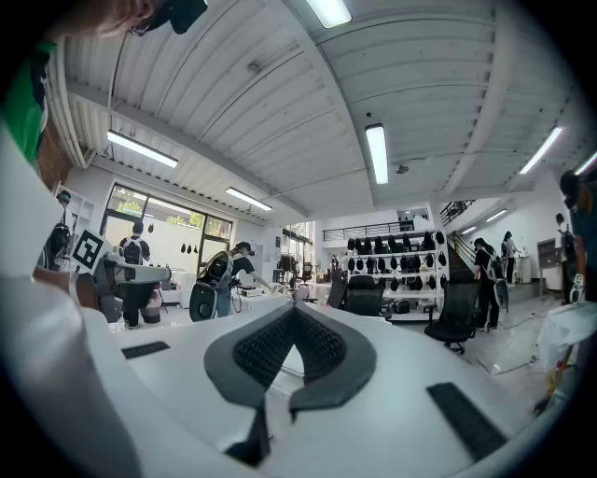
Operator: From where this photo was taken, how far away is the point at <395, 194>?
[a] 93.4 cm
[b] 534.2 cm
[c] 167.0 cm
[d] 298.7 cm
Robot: d
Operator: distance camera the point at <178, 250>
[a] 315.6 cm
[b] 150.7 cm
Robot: a
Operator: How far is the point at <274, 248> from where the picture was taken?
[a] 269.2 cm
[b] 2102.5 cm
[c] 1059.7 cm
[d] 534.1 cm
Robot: d
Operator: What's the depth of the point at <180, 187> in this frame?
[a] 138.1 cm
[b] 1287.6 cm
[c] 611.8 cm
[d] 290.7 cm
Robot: d
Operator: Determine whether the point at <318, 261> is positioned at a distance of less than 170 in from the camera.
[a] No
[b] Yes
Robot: a
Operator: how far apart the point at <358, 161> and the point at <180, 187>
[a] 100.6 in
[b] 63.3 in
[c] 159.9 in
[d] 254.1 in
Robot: c
